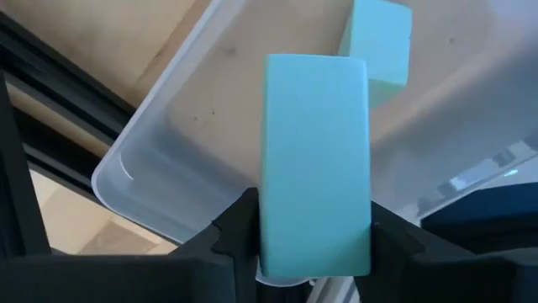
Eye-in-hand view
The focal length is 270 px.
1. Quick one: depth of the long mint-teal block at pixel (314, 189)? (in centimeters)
Roughly 7.4 centimeters.
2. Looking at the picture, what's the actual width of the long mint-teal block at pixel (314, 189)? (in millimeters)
Roughly 30 millimeters.
